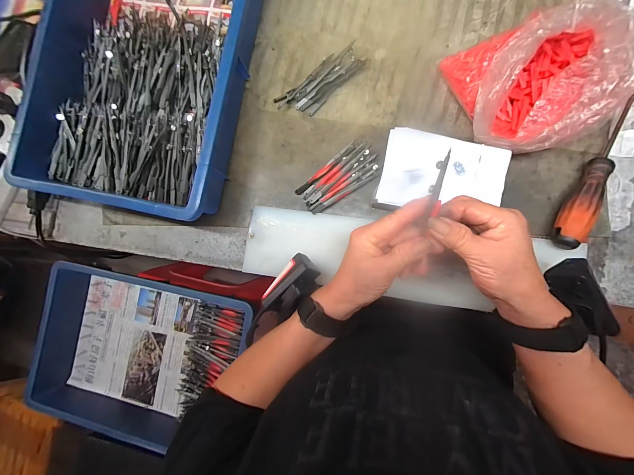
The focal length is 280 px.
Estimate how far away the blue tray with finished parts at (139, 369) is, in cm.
54.4
